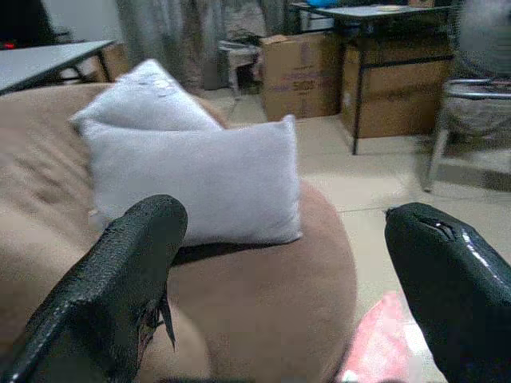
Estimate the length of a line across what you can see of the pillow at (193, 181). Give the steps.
Physical size ≈ 38.7 cm
Edge pixels: (94, 184), (298, 179)
Size in pixels = √((298 − 94)² + (184 − 179)²) = 204 px
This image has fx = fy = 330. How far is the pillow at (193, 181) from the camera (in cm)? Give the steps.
Distance = focal length × physical size ÷ size in pixels = 330 × 38.7 ÷ 204 = 62.6 cm
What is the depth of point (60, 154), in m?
0.650
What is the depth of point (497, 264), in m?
0.065
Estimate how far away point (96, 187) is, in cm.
59.9
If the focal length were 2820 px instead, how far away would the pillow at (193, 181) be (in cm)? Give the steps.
Distance = focal length × physical size ÷ size in pixels = 2820 × 38.7 ÷ 204 = 535.0 cm
